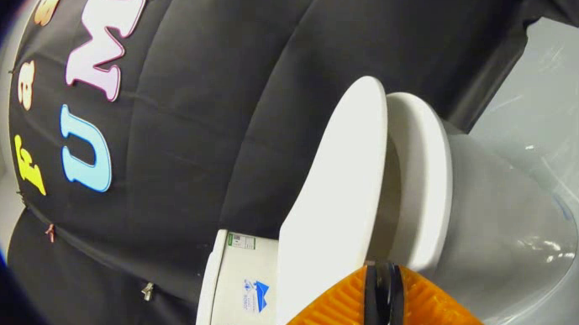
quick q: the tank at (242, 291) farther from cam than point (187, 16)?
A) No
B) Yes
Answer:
A
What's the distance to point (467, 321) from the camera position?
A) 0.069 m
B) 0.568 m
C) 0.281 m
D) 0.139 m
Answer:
A
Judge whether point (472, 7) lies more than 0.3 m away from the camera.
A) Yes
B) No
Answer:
A
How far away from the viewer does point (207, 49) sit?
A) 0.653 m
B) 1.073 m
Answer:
A
